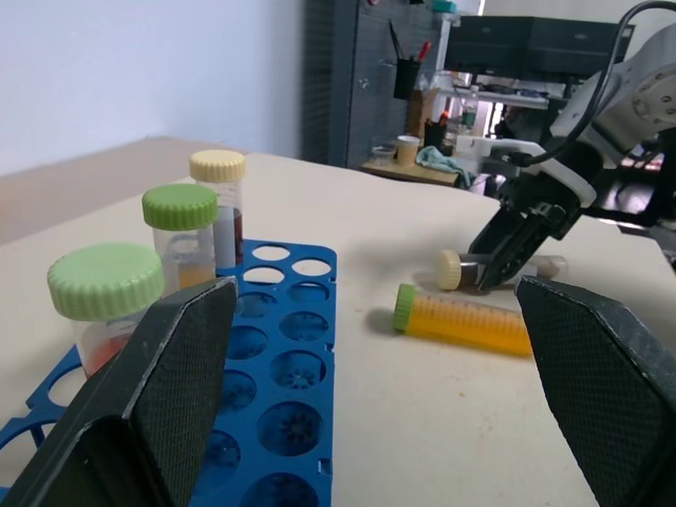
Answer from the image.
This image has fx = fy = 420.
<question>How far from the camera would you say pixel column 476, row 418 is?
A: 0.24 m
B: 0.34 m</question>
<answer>A</answer>
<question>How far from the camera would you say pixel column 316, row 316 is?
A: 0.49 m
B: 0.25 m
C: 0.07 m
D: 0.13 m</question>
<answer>B</answer>
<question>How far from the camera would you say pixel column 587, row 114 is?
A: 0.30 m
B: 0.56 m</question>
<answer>A</answer>
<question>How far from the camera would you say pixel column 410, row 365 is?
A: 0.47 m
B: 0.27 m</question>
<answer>B</answer>
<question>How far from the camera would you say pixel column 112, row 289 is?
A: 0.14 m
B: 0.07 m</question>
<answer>A</answer>
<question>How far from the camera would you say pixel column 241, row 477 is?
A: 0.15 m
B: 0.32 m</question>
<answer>A</answer>
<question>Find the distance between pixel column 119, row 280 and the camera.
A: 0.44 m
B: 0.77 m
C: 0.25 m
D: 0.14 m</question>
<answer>D</answer>
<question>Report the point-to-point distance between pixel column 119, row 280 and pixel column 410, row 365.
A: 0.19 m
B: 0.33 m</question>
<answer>A</answer>
